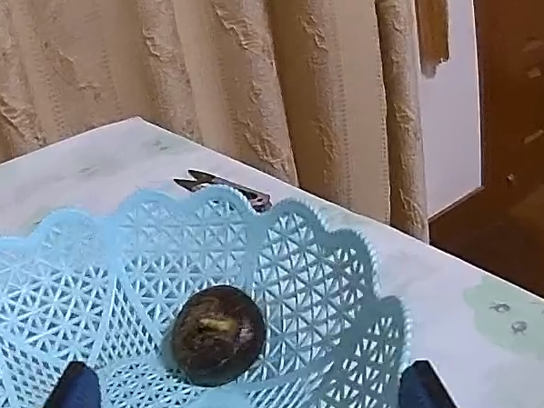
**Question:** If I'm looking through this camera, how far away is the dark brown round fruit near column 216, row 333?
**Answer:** It's about 0.209 m away.

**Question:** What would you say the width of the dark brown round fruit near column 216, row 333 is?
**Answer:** roughly 0.040 m

